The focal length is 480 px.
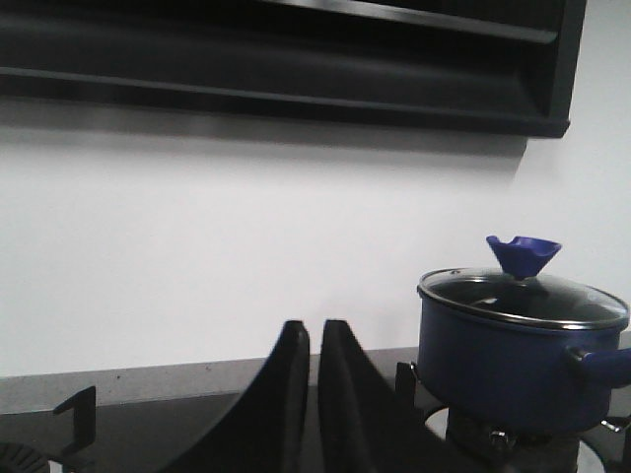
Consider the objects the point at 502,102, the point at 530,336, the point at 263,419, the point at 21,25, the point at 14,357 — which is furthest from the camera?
the point at 502,102

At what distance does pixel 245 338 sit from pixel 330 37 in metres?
0.391

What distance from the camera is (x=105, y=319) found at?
1.901ft

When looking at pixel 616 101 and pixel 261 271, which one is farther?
pixel 616 101

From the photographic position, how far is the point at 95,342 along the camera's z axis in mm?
578

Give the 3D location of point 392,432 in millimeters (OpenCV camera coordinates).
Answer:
(11, 31, 70)

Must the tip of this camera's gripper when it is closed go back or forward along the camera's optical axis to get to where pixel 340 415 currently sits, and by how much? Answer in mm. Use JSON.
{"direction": "back", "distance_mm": 42}

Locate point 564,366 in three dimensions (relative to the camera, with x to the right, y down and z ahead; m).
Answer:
(0.178, 0.107, 0.352)

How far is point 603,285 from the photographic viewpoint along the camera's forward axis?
0.792m

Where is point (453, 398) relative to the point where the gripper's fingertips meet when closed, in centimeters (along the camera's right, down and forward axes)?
(11.1, 11.4, 27.9)

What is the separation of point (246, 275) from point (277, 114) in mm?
211

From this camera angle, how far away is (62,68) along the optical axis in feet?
1.586

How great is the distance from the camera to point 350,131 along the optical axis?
25.17 inches

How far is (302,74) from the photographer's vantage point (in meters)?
0.566

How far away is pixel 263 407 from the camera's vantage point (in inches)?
2.96

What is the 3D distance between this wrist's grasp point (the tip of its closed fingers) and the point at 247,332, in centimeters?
53.7

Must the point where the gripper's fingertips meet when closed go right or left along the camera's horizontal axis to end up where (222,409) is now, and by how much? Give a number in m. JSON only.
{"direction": "left", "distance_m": 0.094}

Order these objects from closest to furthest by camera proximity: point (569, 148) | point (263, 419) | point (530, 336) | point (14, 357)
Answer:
point (263, 419) → point (530, 336) → point (14, 357) → point (569, 148)

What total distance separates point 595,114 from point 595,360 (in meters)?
0.531

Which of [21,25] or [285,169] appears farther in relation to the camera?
[285,169]

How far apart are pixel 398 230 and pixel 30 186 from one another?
455 mm

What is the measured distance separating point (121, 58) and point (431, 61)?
369mm

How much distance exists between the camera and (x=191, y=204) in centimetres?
59.4

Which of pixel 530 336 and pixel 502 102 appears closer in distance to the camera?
pixel 530 336

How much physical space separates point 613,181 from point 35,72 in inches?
31.44

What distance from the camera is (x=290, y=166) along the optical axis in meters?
0.622

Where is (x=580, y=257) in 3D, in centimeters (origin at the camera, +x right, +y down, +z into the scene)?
(41.5, 6.4, 77.1)
